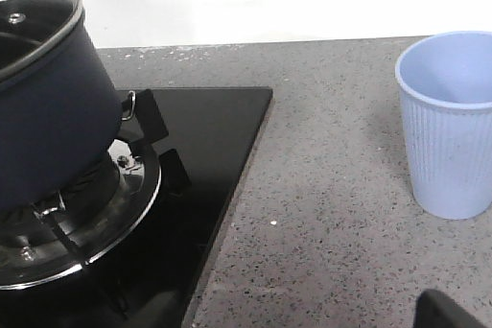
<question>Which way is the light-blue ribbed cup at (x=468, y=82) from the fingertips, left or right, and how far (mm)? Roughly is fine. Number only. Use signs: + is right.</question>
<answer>106</answer>
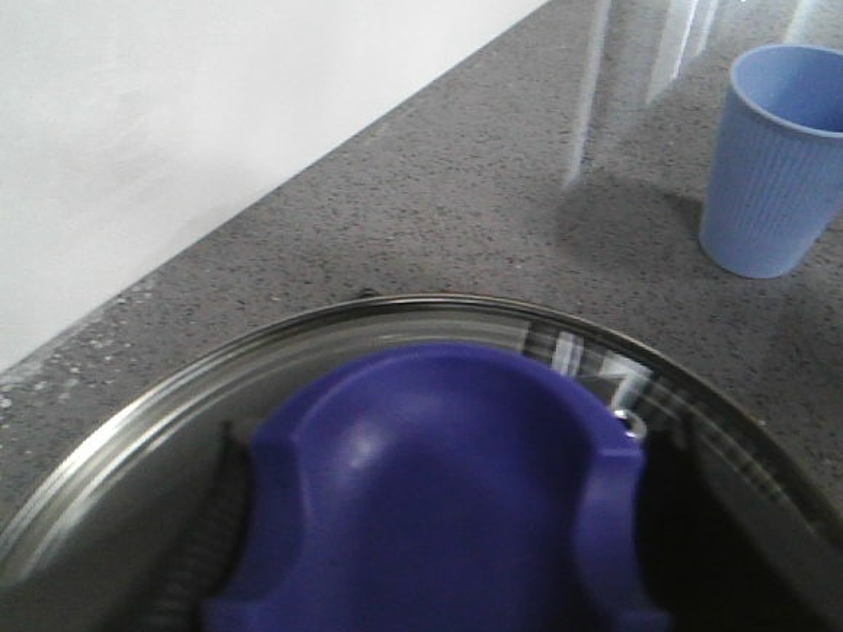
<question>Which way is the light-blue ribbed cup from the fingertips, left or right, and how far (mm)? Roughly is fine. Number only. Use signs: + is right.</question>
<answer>185</answer>
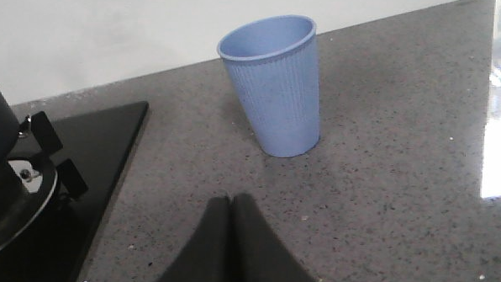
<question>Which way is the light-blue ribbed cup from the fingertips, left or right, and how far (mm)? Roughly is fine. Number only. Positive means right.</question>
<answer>27</answer>
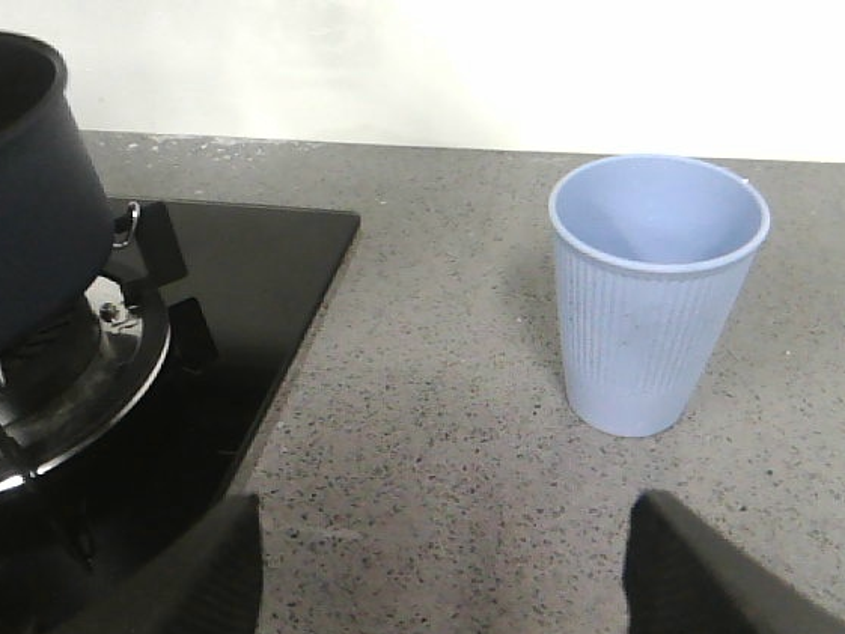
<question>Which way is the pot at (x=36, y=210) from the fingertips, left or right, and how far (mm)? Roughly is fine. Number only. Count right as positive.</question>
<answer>-159</answer>
